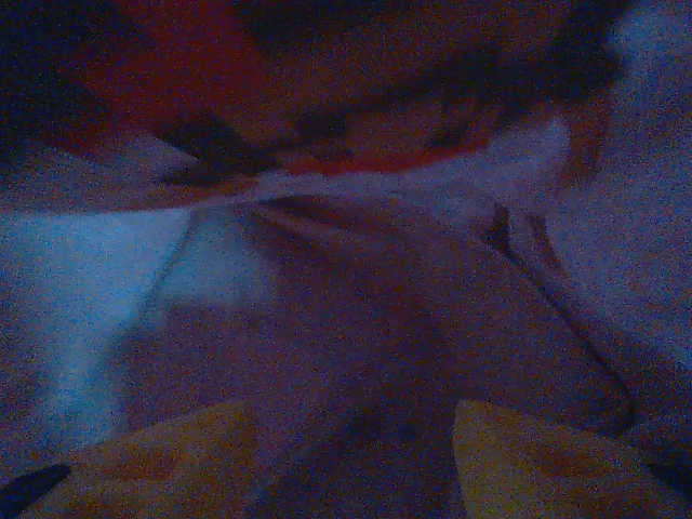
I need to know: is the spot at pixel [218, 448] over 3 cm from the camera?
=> yes
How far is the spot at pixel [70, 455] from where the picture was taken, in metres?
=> 0.067 m
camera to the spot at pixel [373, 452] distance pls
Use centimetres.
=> 13.3 cm
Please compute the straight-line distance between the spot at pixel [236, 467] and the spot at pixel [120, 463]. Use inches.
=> 0.8 in
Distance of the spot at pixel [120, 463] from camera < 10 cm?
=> yes
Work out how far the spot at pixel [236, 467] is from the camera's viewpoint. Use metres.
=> 0.080 m
